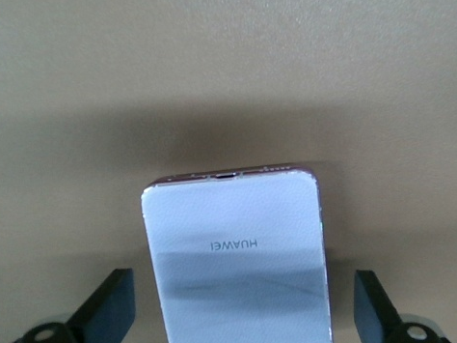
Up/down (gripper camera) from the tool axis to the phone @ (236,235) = up
